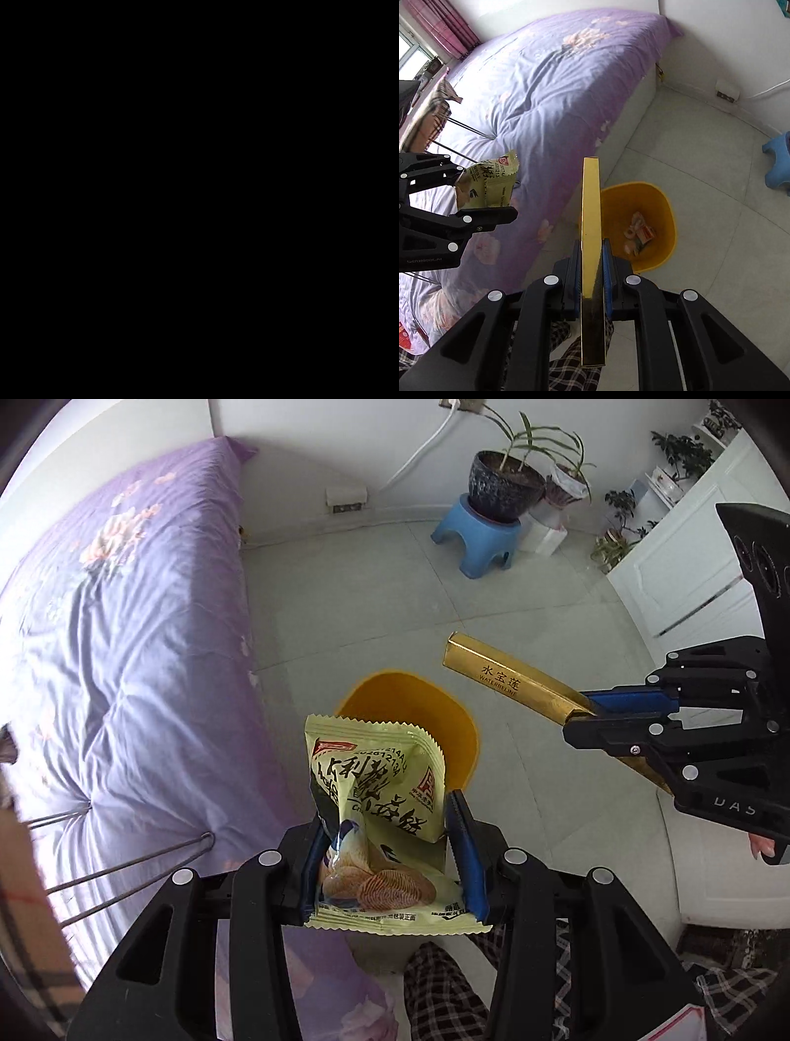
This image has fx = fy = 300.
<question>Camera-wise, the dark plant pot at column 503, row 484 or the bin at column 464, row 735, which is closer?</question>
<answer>the bin</answer>
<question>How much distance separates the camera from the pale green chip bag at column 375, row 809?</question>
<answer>9.4 cm</answer>
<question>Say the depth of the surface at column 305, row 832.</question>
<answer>8.7 cm</answer>
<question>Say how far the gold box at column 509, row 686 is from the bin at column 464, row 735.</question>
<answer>33.4 cm</answer>
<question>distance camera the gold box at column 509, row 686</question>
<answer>14.0 cm</answer>
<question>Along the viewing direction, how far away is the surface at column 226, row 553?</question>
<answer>40.6 cm</answer>
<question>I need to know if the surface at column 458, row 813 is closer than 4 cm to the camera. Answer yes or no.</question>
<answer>no</answer>
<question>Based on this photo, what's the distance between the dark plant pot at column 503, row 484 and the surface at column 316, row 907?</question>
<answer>99.3 cm</answer>
